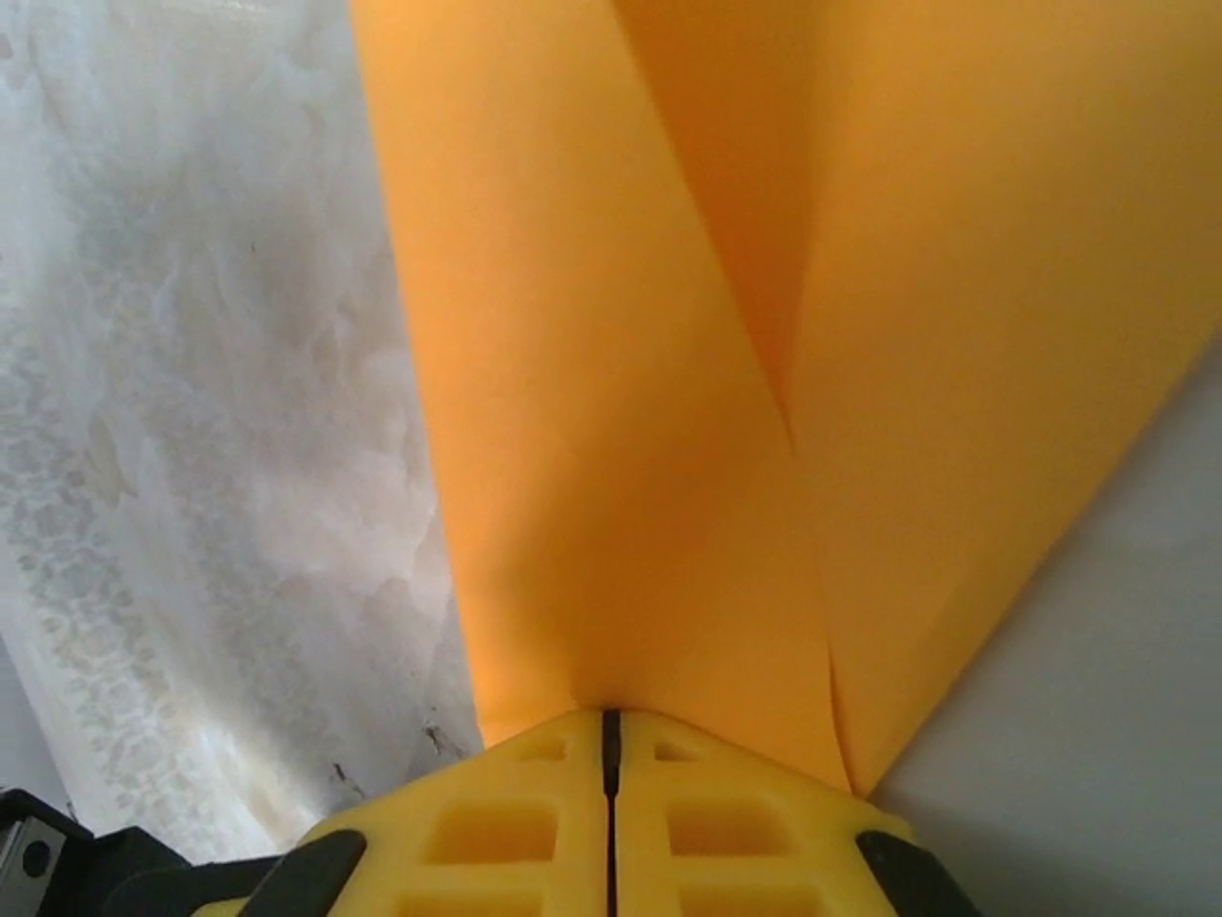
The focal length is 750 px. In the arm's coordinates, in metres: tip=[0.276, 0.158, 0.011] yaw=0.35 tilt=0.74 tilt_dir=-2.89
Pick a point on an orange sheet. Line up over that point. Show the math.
Orange sheet: at (804, 300)
Spot straight below the gripper: (634, 736)
Gap right in the image ≈ 0.019 m
Gap up in the image ≈ 0.057 m
Image right, in the arm's axes = (cos(yaw), sin(yaw)) = (cos(0.35), sin(0.35)) = (0.939, 0.343)
Image up, in the arm's axes = (-sin(yaw), cos(yaw)) = (-0.343, 0.939)
Move = gap right · image right + gap up · image up = 0.019 · (0.939, 0.343) + 0.057 · (-0.343, 0.939) = (-0.002, 0.060) m
Goal = tip + move = (0.276, 0.158) + (-0.002, 0.060) = (0.274, 0.218) m
Distance to move = √((-0.002)² + 0.060²) = 0.060 m
Lined up already (within 0.02 m)? 0.060 ≥ 0.02, so no
